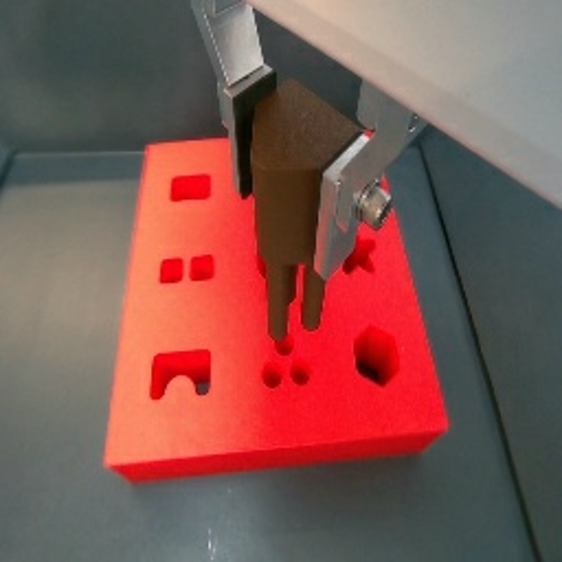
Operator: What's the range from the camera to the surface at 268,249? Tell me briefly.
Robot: 14.9 centimeters or so.
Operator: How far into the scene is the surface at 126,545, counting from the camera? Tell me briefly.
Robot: 24.2 centimeters or so.
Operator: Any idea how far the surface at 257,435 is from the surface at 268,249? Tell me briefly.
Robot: Around 11.7 centimeters.
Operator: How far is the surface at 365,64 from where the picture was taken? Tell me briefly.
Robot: I'd say 7.6 centimeters.
